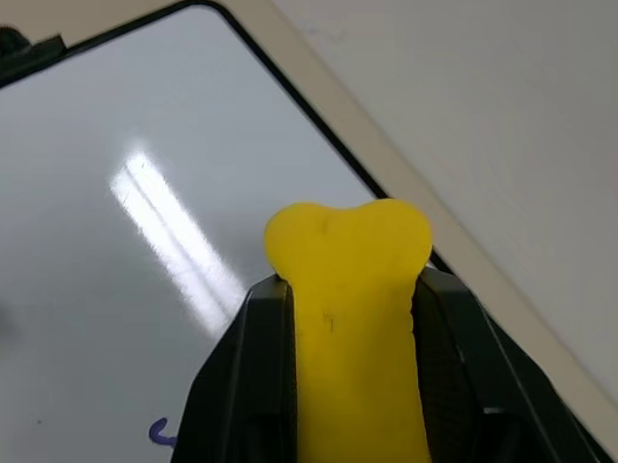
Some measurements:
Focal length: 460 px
The eraser seen at column 348, row 316 appears at a camera distance of 90 mm.
The distance between the lens and point column 252, row 311 is 82 mm.
The range offset of point column 426, row 223 beyond point column 427, row 430 is 20 mm.
Measured from the camera, the closer of point column 522, row 400 and point column 411, row 372 is point column 522, row 400.
Point column 289, row 280 lies at roughly 93 mm from the camera.
